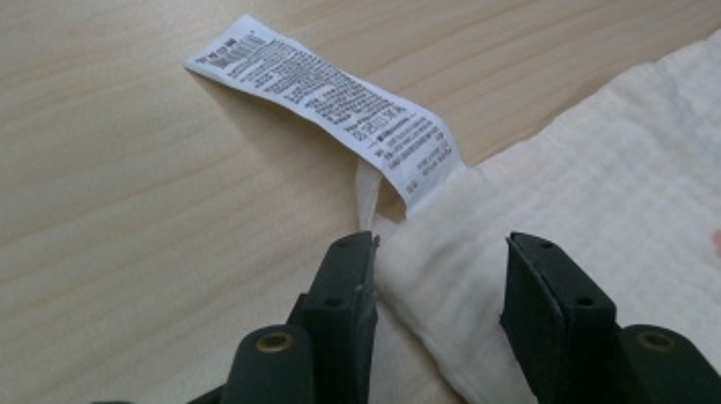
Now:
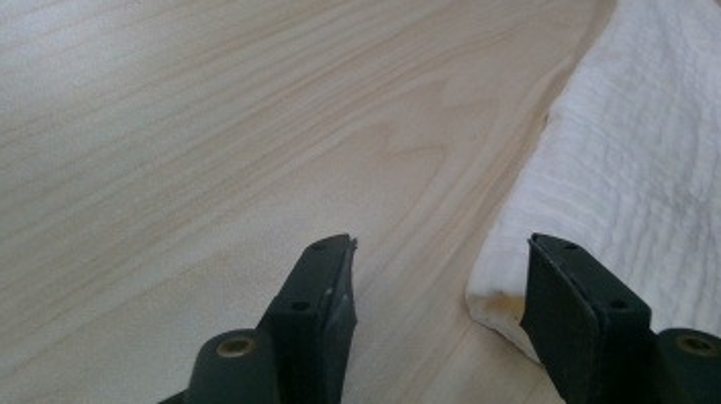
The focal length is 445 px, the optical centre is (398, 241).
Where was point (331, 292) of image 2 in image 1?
on the gripper
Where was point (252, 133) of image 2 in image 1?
hidden
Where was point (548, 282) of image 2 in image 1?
on the gripper
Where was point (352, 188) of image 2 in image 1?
hidden
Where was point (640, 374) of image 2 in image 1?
on the gripper
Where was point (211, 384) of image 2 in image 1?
on the gripper
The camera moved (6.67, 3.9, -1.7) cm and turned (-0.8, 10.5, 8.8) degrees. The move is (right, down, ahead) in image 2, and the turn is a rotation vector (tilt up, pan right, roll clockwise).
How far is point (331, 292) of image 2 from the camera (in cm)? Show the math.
Same point in image 1: it moves with the camera, so can't triangulate
Depth ~ 8.0 cm
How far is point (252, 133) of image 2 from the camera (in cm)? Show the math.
Same point in image 1: hidden, so can't triangulate
Depth ~ 15.0 cm
